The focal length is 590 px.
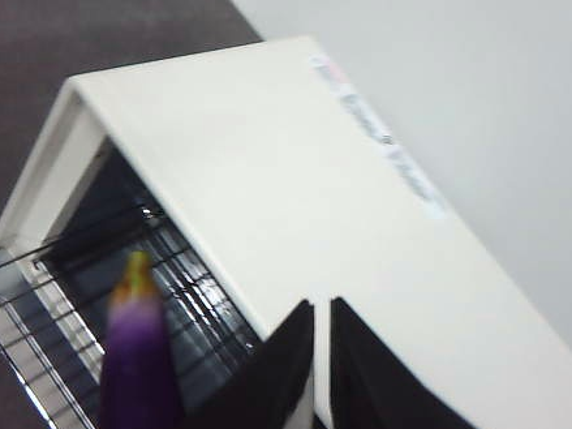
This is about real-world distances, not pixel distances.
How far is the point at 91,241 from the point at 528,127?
1.469ft

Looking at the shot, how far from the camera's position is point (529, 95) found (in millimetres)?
596

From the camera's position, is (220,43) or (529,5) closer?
(529,5)

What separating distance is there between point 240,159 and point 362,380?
0.240 meters

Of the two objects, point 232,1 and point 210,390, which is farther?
point 232,1

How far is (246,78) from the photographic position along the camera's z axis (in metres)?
0.359

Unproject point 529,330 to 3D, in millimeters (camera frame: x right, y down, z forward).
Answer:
(156, 74, 376)

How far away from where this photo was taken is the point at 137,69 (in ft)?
1.016

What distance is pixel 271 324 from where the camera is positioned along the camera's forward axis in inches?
10.64

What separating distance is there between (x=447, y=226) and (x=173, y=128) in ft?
0.640

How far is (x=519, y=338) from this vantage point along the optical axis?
0.366m

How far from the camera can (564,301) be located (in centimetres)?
64.6

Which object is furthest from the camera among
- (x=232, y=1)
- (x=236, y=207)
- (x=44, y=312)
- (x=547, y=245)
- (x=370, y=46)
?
(x=232, y=1)

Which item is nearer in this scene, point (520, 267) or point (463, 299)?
point (463, 299)

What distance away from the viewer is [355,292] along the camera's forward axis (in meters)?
0.309

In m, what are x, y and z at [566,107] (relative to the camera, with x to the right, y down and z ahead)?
(0.285, -0.108, 0.579)

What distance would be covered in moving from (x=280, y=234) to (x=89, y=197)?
0.126 m

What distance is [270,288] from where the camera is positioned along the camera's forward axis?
28.1cm

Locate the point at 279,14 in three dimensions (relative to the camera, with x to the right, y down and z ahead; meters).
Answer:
(-0.009, -0.259, 0.750)

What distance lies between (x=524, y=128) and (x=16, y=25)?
0.511 m

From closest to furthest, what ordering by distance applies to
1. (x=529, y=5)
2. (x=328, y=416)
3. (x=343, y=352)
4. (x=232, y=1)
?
1. (x=343, y=352)
2. (x=328, y=416)
3. (x=529, y=5)
4. (x=232, y=1)

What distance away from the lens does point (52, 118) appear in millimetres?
299

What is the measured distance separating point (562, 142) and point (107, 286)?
459 mm
